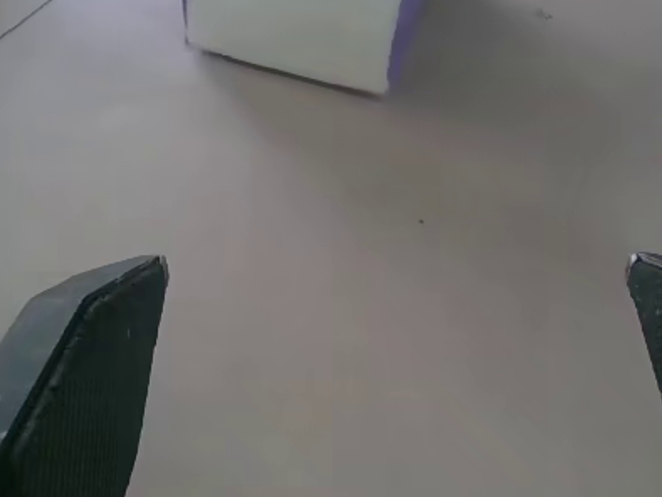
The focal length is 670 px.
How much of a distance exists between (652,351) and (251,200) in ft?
0.582

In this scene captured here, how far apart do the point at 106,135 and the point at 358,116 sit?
0.103 m

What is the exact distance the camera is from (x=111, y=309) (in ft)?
0.258

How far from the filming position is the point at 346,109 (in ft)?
0.924

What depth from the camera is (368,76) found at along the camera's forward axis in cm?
28.0

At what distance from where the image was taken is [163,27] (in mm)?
304

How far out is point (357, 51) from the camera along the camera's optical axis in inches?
10.77

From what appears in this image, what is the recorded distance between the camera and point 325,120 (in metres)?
0.278

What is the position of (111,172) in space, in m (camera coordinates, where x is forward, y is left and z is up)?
(0.256, 0.085, 0.030)

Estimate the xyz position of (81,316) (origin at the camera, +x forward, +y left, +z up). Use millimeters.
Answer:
(73, 27, -7)

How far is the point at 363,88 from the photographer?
28.4 cm

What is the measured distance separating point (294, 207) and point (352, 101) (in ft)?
0.207

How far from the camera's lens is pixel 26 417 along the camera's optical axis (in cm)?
6.1

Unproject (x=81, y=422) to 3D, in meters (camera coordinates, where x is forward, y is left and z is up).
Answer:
(0.069, 0.026, -0.018)

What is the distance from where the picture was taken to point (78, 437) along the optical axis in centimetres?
6.8
